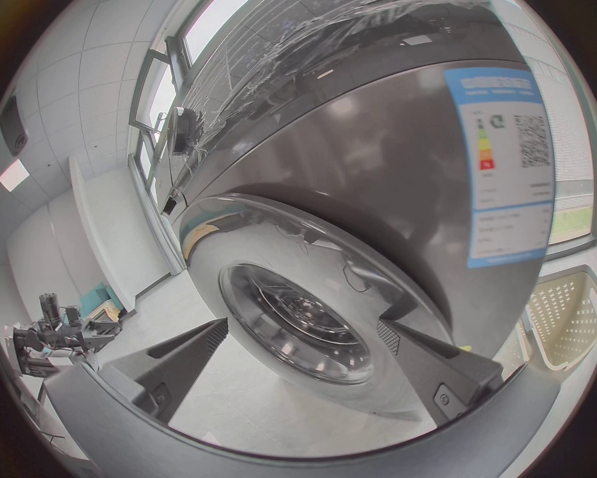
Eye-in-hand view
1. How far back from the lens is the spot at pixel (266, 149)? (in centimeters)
10.2 cm
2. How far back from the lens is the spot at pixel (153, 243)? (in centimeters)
260.3 cm
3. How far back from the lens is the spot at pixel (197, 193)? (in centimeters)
17.9 cm
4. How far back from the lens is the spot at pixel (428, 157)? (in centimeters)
5.9 cm
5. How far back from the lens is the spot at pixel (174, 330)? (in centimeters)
109.7 cm
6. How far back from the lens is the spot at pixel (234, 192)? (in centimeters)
14.3 cm
